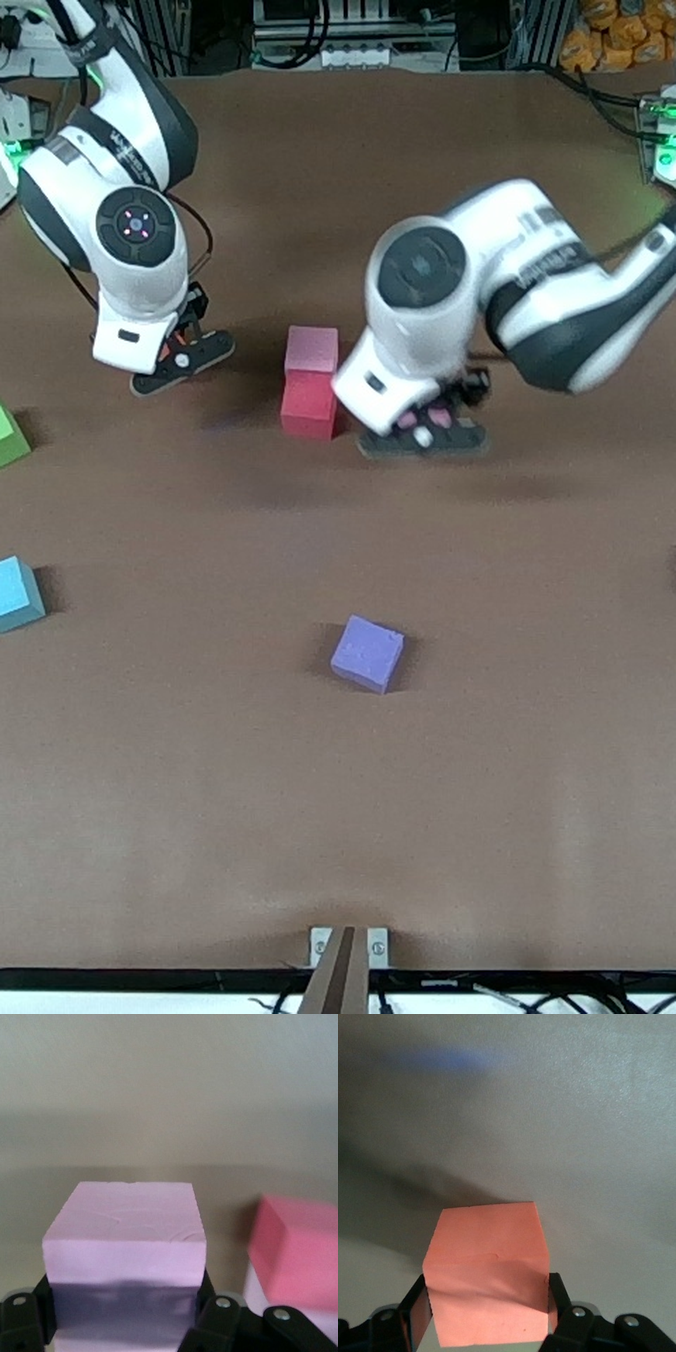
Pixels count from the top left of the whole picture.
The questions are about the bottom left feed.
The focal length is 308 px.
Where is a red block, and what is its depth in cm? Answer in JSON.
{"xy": [309, 1256], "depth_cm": 20.4}
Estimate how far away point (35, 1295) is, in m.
0.118
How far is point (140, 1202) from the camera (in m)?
0.143
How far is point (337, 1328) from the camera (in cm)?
21.8
